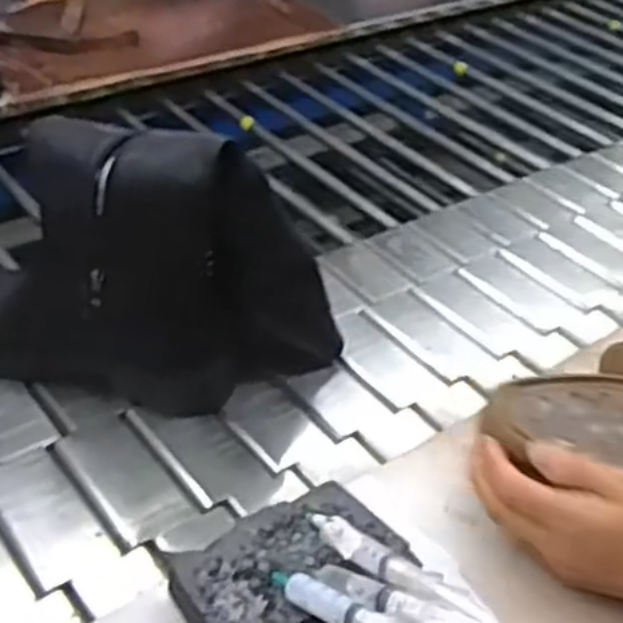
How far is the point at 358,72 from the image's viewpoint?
1403 mm

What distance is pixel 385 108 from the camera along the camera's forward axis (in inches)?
54.95

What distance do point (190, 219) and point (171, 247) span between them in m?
0.029

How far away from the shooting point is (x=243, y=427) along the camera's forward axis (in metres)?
0.752

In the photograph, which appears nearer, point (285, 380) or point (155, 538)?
point (155, 538)

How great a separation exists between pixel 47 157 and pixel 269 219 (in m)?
0.168

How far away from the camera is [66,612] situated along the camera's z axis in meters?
0.605

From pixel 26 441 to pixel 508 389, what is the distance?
0.376 meters

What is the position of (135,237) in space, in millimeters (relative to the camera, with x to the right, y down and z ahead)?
(-128, -54, 674)

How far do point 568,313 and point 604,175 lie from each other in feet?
1.025

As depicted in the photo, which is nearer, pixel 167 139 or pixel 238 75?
pixel 167 139

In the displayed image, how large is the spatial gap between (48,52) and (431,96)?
578 mm

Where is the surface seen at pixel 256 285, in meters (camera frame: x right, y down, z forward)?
(-0.044, -0.020, 0.728)

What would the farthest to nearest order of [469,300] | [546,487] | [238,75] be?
[238,75] > [469,300] > [546,487]

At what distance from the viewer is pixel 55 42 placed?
1198 mm

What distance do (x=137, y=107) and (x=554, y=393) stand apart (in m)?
0.775

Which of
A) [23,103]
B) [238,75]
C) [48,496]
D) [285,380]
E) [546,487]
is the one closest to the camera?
[546,487]

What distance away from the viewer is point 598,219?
1066 millimetres

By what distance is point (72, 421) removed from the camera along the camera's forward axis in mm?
742

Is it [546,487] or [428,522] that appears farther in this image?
[428,522]

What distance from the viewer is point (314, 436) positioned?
75.0 cm

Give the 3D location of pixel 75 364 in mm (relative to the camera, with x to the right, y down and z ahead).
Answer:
(-195, 44, 758)

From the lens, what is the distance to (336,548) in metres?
0.540
